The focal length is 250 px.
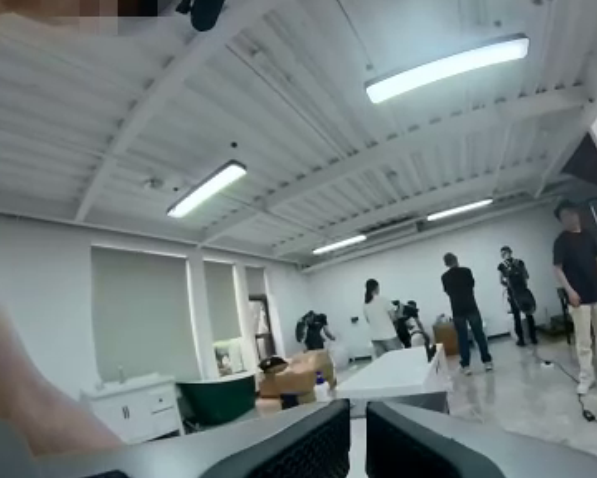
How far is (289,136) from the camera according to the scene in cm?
245.4

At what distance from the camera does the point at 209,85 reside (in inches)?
70.24

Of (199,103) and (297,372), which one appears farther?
(297,372)

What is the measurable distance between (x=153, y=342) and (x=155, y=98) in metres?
3.11

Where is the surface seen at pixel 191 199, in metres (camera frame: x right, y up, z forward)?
(-1.098, 0.407, 2.594)

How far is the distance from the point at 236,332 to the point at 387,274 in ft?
10.13

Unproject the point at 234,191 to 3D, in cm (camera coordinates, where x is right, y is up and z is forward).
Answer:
(-81.7, 60.3, 326.4)

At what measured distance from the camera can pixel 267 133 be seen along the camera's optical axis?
7.804 feet

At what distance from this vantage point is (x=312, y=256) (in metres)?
5.03

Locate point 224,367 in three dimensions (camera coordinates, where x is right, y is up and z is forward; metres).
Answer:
(-1.407, -2.238, 4.174)

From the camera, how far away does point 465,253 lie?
3.97 metres

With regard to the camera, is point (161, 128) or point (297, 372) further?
point (297, 372)

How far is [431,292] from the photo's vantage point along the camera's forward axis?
412.4cm

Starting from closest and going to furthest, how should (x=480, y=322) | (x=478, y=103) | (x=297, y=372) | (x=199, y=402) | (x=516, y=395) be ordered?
(x=516, y=395) < (x=478, y=103) < (x=480, y=322) < (x=199, y=402) < (x=297, y=372)

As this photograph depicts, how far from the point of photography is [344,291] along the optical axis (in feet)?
16.68

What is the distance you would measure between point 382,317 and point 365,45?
2.80 metres

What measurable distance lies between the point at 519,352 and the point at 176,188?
5.10m

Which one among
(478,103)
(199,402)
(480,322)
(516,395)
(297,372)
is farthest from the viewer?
(297,372)

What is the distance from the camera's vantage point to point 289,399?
2.238 feet

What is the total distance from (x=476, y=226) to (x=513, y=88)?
287.0cm

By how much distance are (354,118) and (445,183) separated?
7.397 ft

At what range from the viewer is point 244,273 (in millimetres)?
4836
